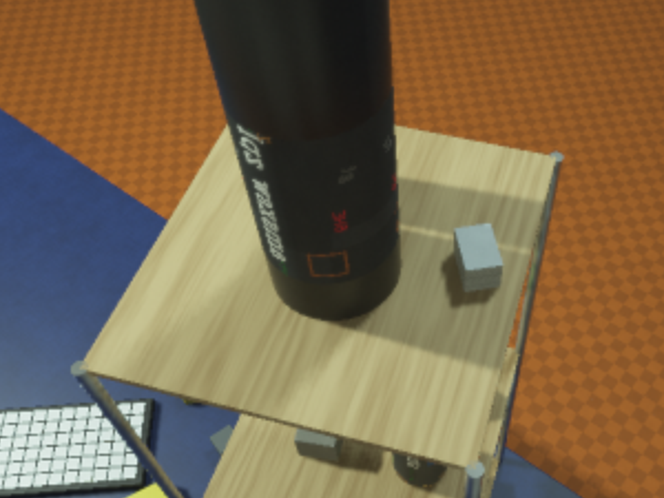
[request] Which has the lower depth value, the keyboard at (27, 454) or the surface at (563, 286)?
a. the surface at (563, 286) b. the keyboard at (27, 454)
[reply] b
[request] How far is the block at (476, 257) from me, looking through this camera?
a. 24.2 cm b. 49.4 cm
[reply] b
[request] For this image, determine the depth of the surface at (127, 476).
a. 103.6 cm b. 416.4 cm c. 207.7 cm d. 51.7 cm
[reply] a
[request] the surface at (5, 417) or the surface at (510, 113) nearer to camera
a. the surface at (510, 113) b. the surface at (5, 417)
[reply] b
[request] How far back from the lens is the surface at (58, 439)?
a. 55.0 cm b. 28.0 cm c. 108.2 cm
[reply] c
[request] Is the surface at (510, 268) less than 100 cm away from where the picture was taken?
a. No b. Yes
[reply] b
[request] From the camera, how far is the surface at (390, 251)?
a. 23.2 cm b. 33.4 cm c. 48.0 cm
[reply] c
